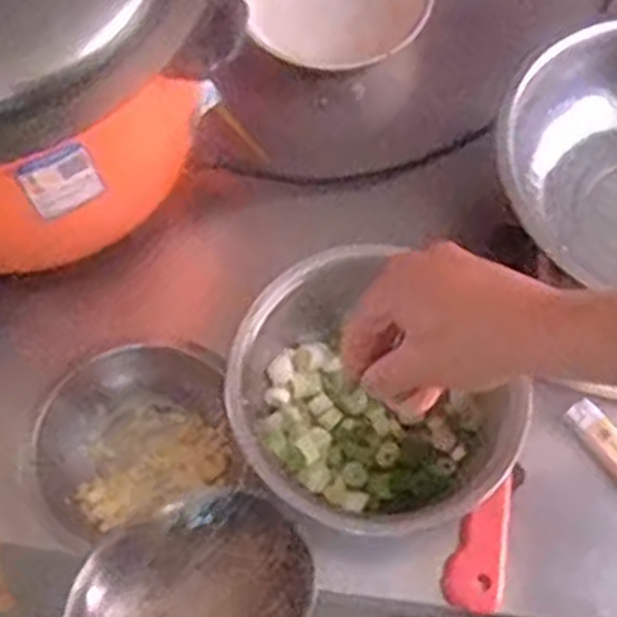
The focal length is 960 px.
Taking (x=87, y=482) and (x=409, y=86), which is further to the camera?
(x=409, y=86)

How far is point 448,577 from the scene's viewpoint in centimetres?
63.4

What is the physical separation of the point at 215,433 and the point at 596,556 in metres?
0.276

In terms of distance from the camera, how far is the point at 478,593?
63.0 centimetres

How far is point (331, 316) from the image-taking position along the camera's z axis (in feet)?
2.272

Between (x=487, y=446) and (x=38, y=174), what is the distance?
337 mm

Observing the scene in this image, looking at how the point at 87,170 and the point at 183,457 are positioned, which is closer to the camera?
the point at 87,170

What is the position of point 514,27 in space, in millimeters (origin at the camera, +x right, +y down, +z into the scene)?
(179, -245, 825)

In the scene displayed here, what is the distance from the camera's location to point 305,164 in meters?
0.773

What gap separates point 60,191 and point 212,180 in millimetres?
191

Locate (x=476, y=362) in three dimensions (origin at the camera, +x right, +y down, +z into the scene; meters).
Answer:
(0.091, 0.029, 0.515)

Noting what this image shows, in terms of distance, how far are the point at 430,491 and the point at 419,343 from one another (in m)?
0.154

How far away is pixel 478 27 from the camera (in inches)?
32.06

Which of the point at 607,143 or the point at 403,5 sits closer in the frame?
the point at 607,143

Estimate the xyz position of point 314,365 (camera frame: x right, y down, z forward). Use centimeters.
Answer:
(0.4, 4.0, 67.5)

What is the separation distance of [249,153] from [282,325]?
0.159m

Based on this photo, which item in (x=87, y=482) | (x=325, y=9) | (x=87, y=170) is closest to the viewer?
(x=87, y=170)

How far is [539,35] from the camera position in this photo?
0.834 meters

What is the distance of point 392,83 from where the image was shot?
2.618 ft

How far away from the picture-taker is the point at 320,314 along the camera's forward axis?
2.269 ft

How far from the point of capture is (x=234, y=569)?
0.537 meters

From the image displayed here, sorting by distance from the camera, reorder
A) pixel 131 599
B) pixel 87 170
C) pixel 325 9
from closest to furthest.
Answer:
1. pixel 131 599
2. pixel 87 170
3. pixel 325 9

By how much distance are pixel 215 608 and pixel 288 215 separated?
1.128ft
